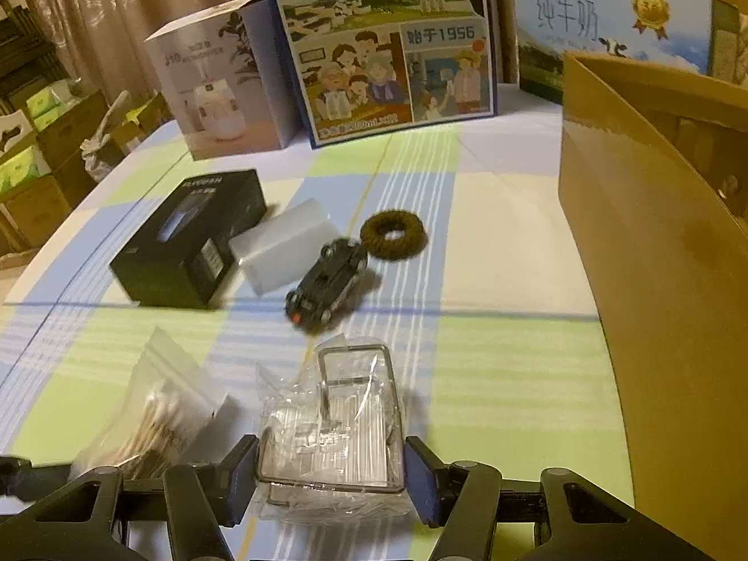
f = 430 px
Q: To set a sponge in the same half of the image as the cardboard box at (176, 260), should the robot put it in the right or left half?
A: left
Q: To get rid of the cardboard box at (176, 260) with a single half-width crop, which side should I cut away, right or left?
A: left
